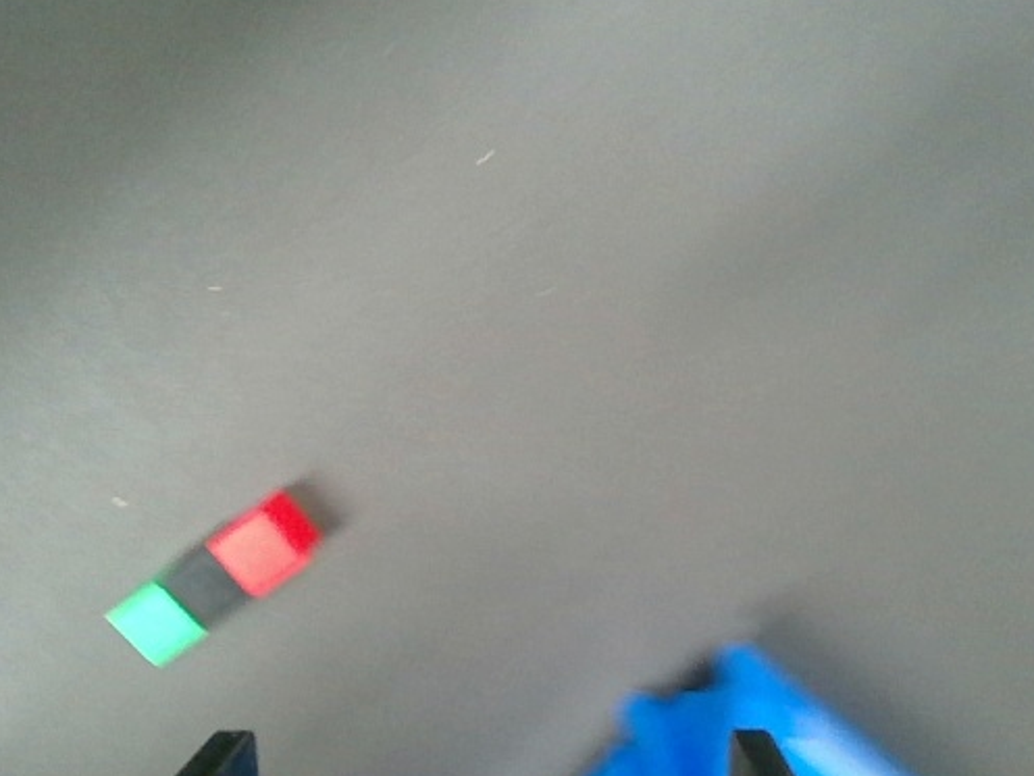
- With the gripper fingers opening to 2.7 cm, is the green cube at (152,618) narrow enough to fit between them?
A) No B) Yes
- A
- Keeping the camera still, which direction would the green cube at (152,618) have to move to be centred left-to-right in the image? Select left or right.
A) left B) right
- B
